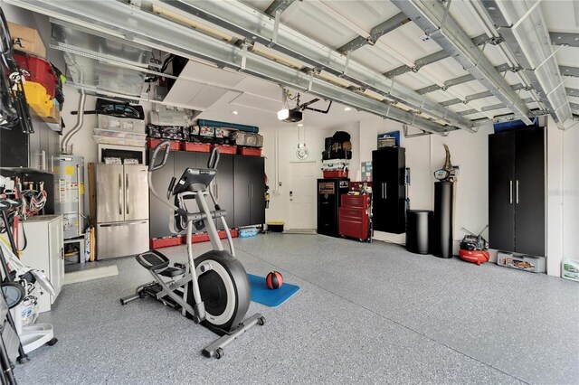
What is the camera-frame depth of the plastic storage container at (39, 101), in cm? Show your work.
Edges: (25, 81), (51, 117)
Real span across the line of sight ≈ 43.4 cm
Span in the image = √((51 − 25)² + (117 − 81)²) = 44 px
Focal length ≈ 250 px
Depth = focal length × real span / span in the image = 250 × 43.4 / 44 = 246.6 cm
